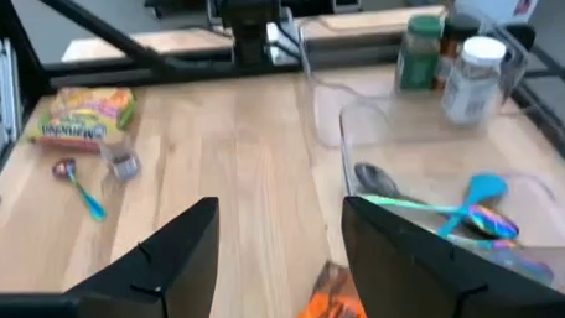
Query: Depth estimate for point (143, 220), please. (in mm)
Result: 456 mm
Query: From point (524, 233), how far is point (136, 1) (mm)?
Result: 2897 mm
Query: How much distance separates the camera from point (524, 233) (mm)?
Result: 443 mm
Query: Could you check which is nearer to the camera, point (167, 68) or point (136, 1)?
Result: Point (167, 68)
